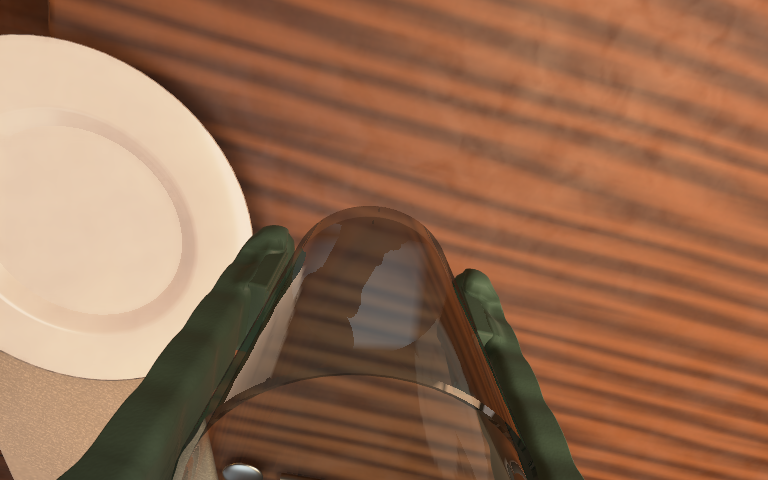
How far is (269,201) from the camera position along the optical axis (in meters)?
0.381

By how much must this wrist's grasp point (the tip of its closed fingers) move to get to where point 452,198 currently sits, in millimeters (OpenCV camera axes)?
(64, -54, 205)

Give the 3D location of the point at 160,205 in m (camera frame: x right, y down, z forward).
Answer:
(-0.187, -0.029, 0.377)

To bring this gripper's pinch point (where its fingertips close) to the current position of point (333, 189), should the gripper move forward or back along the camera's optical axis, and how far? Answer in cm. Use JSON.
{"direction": "forward", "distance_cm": 20.1}

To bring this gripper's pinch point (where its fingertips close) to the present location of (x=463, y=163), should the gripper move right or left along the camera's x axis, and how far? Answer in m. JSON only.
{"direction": "right", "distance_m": 0.071}

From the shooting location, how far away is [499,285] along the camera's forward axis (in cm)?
41.1

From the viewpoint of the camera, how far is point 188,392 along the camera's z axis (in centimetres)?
9.5

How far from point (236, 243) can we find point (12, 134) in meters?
0.191

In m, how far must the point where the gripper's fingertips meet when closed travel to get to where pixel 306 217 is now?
0.222

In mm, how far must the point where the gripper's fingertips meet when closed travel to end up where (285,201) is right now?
225

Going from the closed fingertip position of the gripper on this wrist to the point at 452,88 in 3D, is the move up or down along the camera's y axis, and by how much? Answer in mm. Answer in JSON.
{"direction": "up", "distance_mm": 136}

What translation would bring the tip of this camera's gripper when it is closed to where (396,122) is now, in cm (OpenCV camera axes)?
(1.6, -11.2, 18.1)

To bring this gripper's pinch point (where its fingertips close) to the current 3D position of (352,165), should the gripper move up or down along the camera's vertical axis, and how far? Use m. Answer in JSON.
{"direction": "up", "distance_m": 0.080}

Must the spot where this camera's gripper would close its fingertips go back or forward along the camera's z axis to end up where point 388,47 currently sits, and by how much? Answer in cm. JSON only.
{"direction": "forward", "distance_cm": 16.1}

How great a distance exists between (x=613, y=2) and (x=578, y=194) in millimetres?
144

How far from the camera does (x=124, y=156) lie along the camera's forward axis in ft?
1.186

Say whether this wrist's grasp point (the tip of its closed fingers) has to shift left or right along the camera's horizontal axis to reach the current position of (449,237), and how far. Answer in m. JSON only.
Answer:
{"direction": "right", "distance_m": 0.063}

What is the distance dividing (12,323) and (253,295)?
16.02 inches

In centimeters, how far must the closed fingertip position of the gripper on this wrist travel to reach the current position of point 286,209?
22.6

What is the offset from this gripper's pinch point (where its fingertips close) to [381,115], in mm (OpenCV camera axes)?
(4, -117, 179)
